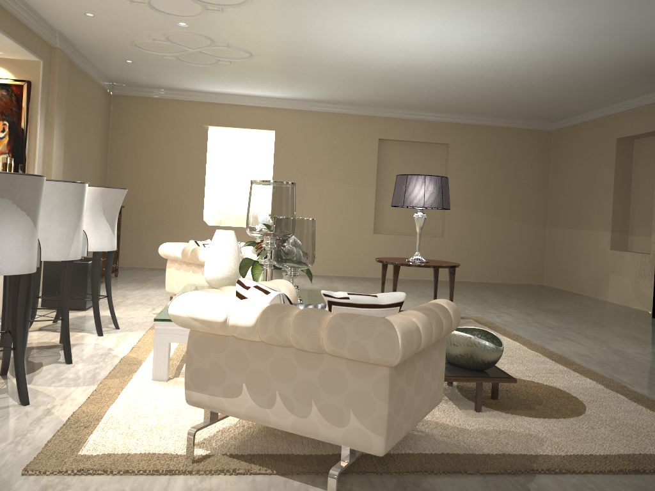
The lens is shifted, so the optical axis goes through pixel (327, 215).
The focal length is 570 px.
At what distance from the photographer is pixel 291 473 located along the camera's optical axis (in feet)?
5.97

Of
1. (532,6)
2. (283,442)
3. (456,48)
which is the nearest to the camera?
(283,442)

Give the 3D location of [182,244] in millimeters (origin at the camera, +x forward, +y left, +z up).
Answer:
(4324, 1106, -224)

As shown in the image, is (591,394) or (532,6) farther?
(532,6)

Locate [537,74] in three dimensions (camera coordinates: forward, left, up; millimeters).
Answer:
(5686, -2109, 1413)

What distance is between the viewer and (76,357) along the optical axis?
3.05 metres

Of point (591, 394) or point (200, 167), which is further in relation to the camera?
point (200, 167)

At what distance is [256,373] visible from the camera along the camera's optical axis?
1813 millimetres

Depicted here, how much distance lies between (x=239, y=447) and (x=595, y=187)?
21.1ft

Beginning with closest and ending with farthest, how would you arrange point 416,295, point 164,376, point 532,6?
point 164,376, point 532,6, point 416,295

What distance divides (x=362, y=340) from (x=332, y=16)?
3367mm

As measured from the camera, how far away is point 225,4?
4.25 metres

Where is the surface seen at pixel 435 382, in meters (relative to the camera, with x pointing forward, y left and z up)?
(2.01, -0.38, -0.59)

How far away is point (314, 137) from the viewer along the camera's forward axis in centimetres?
780

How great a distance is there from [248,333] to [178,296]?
0.31 m

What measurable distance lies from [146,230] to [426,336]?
6.39 m

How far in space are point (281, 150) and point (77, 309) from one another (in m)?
3.96

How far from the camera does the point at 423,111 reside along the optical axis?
796cm

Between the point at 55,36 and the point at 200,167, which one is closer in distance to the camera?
the point at 55,36

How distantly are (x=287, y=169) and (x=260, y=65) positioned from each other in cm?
203

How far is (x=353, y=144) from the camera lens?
7869 millimetres

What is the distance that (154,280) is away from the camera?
247 inches

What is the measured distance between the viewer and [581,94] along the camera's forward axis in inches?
252
